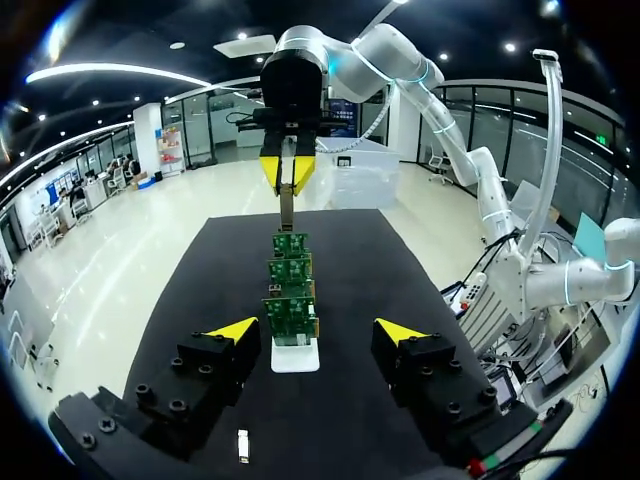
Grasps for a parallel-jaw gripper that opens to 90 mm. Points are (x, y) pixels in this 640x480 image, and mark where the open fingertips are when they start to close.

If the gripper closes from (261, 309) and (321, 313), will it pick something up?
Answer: Yes

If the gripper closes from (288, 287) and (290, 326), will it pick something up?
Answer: Yes

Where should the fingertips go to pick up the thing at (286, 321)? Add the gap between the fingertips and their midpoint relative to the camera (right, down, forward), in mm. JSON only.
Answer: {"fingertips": [[262, 309], [320, 310]], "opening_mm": 77, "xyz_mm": [-41, 88, 264]}

